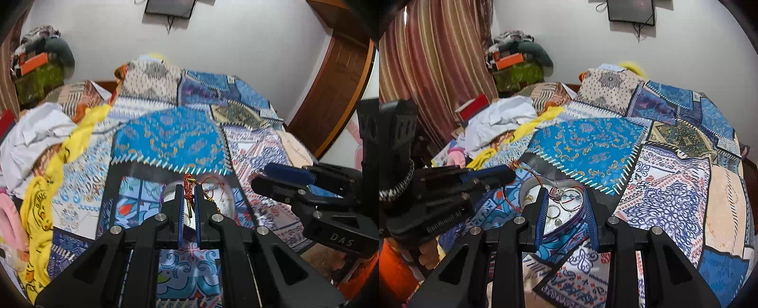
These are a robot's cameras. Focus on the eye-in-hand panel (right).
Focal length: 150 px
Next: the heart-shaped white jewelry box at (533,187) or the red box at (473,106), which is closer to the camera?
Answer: That would be the heart-shaped white jewelry box.
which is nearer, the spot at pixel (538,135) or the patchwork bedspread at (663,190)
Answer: Closer: the patchwork bedspread at (663,190)
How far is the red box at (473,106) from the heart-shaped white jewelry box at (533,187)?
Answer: Estimated: 107.9 centimeters.
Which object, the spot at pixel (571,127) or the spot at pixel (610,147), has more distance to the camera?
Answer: The spot at pixel (571,127) is further away.
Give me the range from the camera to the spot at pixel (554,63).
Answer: Roughly 145.3 centimeters.
